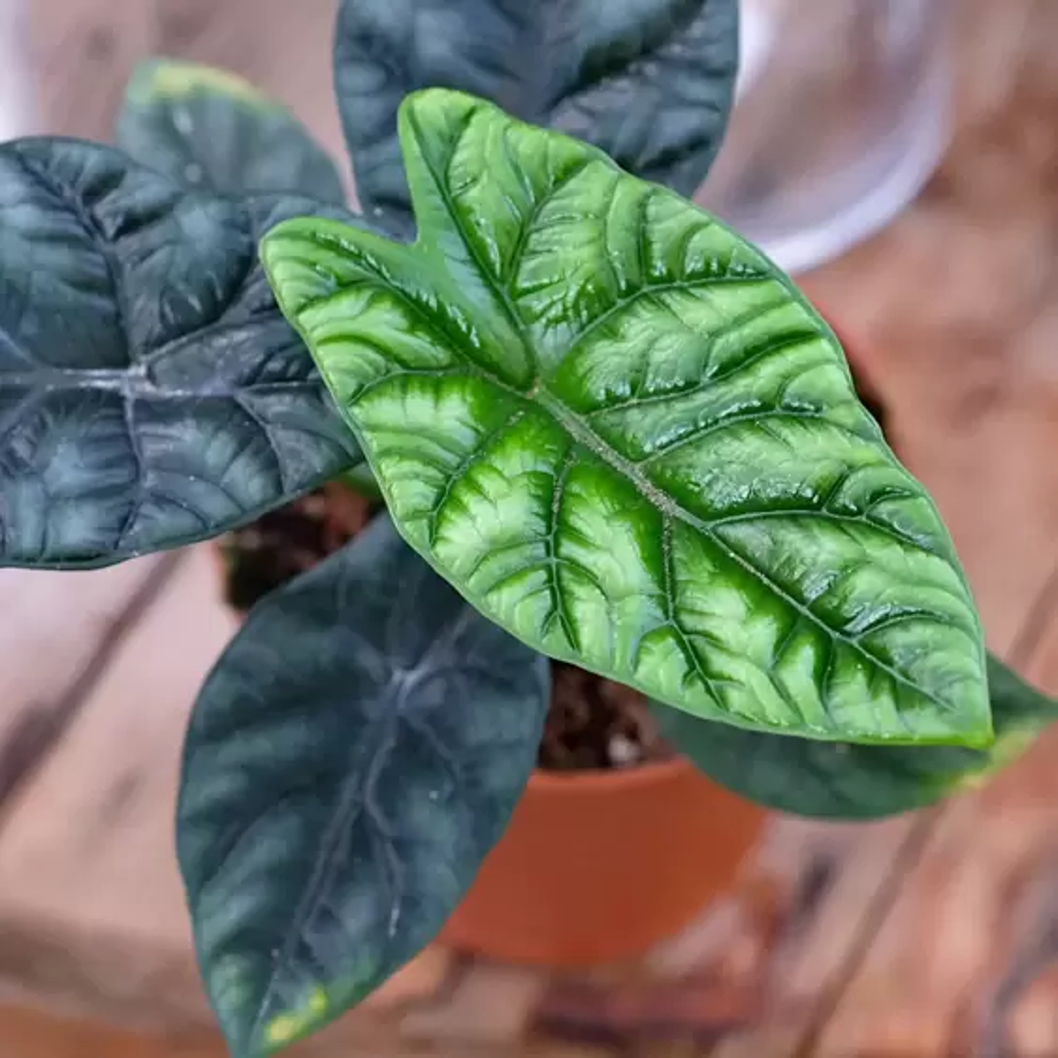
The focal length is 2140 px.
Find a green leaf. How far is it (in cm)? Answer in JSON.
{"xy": [637, 441], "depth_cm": 24.1}
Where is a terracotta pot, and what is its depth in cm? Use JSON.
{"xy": [610, 853], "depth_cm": 34.2}
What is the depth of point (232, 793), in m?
0.274
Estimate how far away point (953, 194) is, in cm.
44.6
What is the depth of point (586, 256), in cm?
24.8
